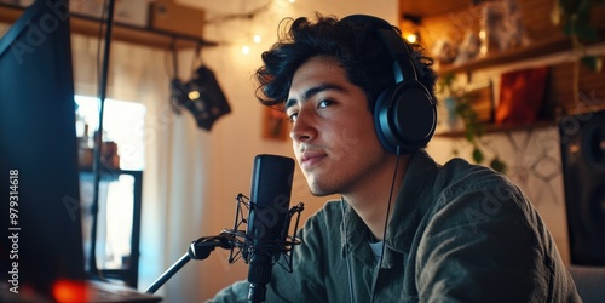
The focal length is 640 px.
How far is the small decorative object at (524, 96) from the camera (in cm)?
284.4
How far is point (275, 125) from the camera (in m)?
3.21
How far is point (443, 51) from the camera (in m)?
3.18
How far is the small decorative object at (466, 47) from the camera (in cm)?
302.9
